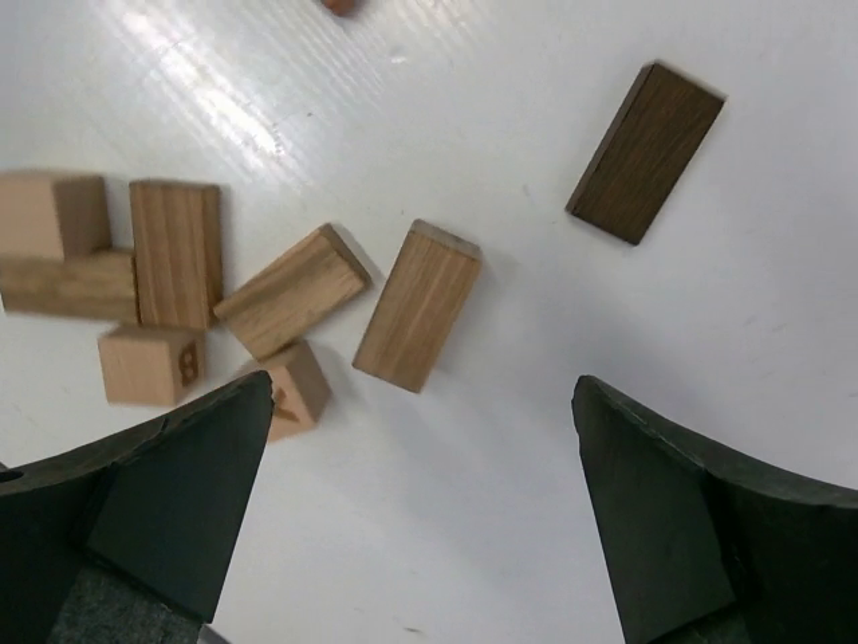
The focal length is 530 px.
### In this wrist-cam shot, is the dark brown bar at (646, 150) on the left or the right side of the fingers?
right

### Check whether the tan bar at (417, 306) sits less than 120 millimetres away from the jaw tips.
yes

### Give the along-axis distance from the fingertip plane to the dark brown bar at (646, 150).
about 8.7 centimetres

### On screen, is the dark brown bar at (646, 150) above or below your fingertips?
above

